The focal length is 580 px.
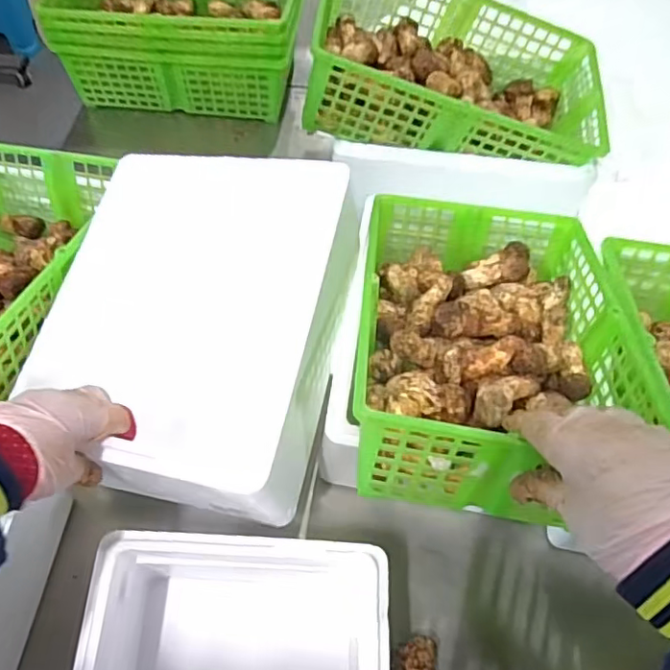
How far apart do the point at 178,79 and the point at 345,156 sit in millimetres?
312

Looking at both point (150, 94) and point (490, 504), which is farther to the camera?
point (150, 94)

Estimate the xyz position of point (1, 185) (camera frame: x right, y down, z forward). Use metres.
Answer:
(-0.397, -0.176, 0.672)

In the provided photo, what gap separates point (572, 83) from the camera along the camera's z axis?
2.609 feet

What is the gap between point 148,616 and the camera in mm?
491

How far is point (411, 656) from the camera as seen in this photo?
0.482 meters

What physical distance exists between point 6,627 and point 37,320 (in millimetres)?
270

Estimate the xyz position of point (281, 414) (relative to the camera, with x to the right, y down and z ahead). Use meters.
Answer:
(-0.039, 0.057, 0.410)

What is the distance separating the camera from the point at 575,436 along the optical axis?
1.135ft

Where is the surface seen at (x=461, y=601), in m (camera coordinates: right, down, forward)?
(0.120, 0.256, 0.548)

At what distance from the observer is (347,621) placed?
503 millimetres

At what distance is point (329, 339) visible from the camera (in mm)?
504

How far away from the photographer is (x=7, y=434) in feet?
1.102

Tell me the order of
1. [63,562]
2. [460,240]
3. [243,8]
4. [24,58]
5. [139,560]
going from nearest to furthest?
[139,560], [63,562], [460,240], [243,8], [24,58]

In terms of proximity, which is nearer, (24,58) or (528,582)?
(528,582)

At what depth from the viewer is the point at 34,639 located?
0.494 meters

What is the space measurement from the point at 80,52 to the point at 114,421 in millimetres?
653

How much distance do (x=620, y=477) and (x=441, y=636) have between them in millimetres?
296

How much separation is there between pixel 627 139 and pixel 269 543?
688 mm

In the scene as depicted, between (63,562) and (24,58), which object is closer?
(63,562)

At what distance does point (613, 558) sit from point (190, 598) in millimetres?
351

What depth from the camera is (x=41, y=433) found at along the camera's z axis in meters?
0.348

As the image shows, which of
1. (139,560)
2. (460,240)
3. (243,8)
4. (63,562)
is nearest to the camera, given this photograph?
(139,560)
